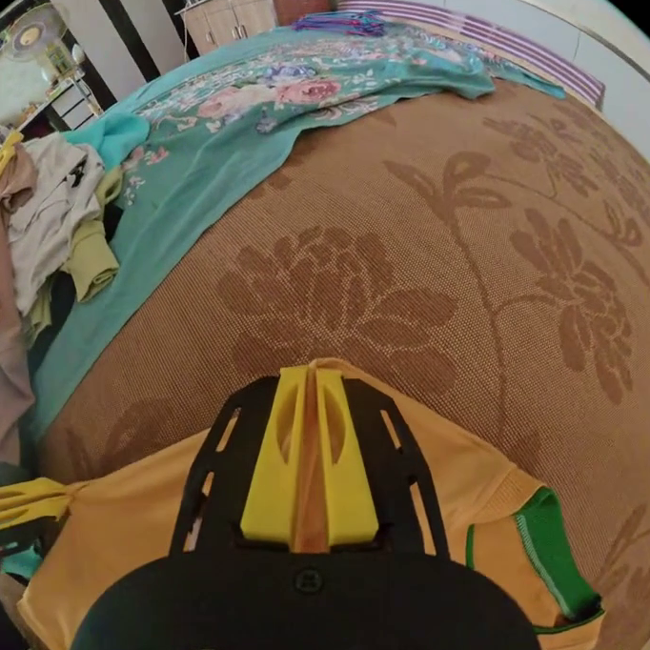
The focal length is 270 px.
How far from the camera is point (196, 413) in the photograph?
20.9 centimetres

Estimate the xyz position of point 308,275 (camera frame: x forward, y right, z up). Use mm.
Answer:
(252, -15, 47)

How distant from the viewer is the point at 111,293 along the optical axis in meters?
0.26

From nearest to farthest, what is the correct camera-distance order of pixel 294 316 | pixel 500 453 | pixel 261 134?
pixel 500 453 < pixel 294 316 < pixel 261 134

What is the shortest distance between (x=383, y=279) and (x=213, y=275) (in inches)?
6.68

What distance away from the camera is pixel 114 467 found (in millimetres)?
189

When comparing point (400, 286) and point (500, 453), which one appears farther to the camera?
point (400, 286)

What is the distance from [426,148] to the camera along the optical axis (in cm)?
32.1

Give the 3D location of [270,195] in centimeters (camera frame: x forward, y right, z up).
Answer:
(29.7, -6.2, 15.4)

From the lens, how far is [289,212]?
0.934 ft

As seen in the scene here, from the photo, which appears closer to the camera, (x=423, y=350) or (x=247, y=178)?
(x=423, y=350)

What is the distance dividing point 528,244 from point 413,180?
0.15m

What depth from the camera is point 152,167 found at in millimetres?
361

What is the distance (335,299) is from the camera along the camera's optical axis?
241mm

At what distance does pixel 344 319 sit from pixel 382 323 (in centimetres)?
3.3

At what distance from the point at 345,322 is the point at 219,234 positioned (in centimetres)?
17.5

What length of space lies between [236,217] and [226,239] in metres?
0.03

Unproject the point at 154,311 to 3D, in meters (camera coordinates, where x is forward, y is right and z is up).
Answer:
(0.253, -0.182, 0.021)

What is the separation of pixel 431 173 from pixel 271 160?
20.1 cm

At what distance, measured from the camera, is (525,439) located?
0.18 m

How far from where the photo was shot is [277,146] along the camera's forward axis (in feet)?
1.08

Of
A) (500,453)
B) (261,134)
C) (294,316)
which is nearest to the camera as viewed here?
(500,453)

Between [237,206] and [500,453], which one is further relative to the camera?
[237,206]
